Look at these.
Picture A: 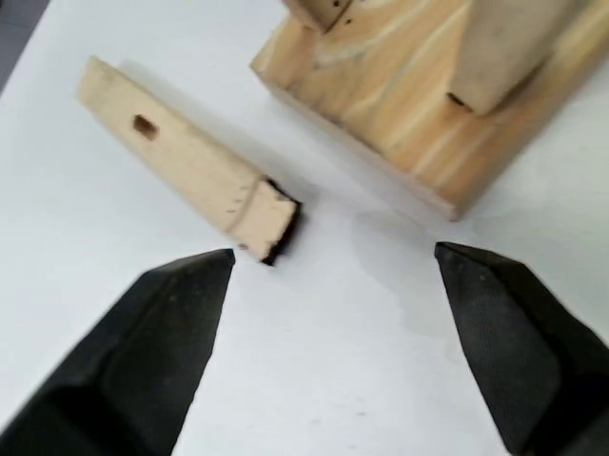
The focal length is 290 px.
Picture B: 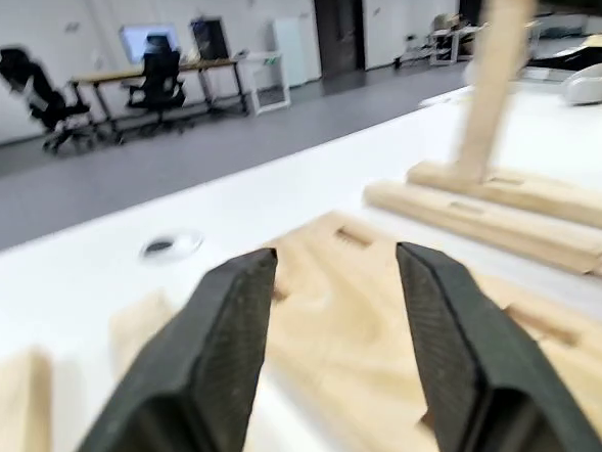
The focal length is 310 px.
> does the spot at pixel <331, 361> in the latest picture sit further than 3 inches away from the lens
yes
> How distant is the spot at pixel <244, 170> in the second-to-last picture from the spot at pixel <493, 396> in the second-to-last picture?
5.7 inches
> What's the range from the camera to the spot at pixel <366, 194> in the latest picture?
14.6 inches
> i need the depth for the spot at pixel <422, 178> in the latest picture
14.4 inches
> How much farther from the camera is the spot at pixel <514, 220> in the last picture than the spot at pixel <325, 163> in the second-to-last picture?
3.7 inches
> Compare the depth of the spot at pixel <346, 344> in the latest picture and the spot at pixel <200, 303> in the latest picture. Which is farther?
the spot at pixel <346, 344> in the latest picture
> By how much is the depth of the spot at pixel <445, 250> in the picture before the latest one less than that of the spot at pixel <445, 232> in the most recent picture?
7.6 inches
